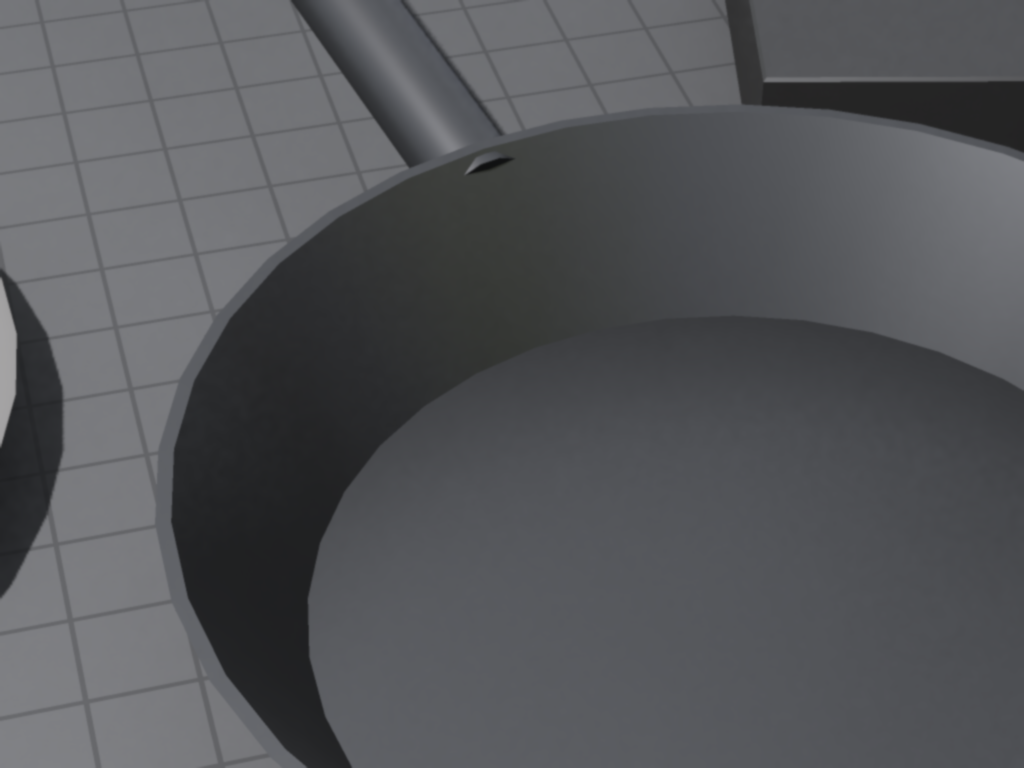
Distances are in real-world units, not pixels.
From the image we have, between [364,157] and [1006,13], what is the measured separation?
0.549 ft

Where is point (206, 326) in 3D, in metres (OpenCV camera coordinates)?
(-0.072, -0.013, 0.562)

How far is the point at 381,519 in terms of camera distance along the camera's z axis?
50.8cm

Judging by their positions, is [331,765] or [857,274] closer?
[331,765]

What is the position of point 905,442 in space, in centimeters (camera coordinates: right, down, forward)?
(8.7, 1.3, 52.8)

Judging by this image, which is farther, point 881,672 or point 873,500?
point 873,500

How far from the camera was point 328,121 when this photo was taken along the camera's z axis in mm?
627

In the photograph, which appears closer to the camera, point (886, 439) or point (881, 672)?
point (881, 672)

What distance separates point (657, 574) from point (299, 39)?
0.227 meters

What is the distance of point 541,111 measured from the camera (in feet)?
2.070

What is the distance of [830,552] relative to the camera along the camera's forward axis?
50.1 centimetres

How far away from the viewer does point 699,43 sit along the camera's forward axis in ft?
2.153

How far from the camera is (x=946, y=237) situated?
547 mm

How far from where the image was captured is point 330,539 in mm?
503

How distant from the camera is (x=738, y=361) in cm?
54.8

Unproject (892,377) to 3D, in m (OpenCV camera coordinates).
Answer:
(0.086, -0.001, 0.544)

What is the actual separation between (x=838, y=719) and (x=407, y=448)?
11.6 centimetres

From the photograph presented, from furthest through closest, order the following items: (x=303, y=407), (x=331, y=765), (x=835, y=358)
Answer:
(x=835, y=358), (x=303, y=407), (x=331, y=765)

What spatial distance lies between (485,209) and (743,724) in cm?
14.0

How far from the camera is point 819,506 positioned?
51.2 centimetres

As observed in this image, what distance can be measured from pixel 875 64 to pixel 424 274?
0.134 meters

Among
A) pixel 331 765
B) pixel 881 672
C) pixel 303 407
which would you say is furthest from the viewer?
pixel 303 407

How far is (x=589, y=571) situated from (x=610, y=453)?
3.7 centimetres
